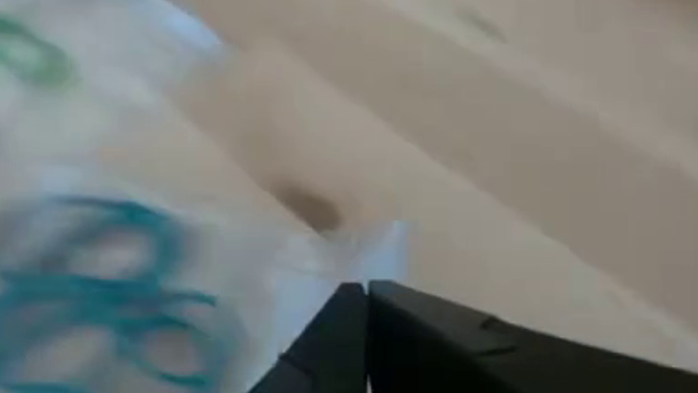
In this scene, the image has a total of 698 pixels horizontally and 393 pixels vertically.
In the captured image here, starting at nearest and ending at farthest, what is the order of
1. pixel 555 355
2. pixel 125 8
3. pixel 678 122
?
1. pixel 555 355
2. pixel 678 122
3. pixel 125 8

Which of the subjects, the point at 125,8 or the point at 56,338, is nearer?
the point at 56,338

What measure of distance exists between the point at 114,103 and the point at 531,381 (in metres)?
0.194

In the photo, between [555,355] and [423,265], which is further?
[423,265]

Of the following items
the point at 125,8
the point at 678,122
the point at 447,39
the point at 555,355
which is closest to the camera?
the point at 555,355

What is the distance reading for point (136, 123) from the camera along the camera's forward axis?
8.12 inches

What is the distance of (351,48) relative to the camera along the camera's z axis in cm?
21.7

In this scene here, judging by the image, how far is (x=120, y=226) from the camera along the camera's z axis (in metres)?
0.183

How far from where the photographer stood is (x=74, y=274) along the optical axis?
17.4 cm

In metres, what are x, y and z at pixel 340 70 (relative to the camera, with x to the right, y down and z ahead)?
(-0.003, -0.044, 0.211)

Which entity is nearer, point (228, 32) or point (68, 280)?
point (68, 280)

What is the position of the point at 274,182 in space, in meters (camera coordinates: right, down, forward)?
(-0.024, -0.004, 0.186)

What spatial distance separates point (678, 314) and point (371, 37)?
132mm

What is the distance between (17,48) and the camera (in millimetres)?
237

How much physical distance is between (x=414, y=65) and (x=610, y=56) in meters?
0.065

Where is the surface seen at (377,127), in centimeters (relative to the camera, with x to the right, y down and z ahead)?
(0.9, -2.2, 19.5)

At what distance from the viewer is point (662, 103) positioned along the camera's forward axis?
0.190 metres

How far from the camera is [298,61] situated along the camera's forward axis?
0.216 metres

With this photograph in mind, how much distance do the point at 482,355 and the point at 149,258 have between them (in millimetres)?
131

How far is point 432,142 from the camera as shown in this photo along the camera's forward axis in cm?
18.9

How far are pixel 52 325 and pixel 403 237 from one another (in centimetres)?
10.4

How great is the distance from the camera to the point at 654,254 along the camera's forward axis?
6.39 inches

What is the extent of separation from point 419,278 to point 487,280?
1.8 cm
